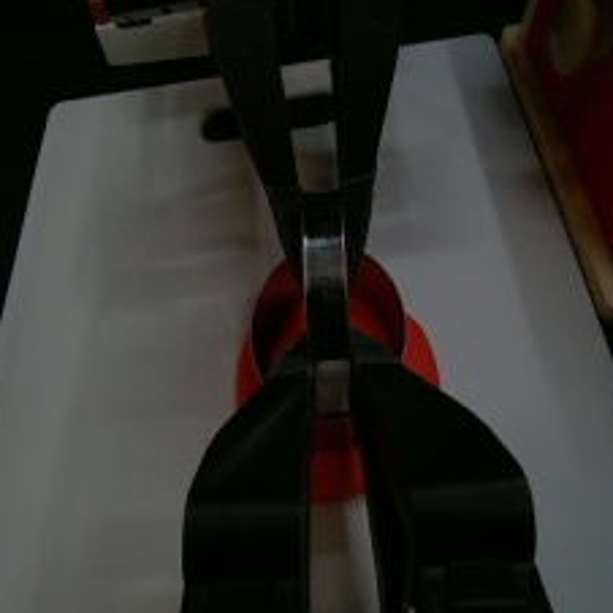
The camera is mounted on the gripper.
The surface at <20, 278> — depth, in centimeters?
23
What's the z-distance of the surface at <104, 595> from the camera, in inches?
7
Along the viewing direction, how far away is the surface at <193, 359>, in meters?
0.21
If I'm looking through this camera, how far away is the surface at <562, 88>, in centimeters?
23
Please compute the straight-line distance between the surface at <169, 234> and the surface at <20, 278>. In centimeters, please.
8
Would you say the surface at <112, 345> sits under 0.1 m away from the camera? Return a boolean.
False
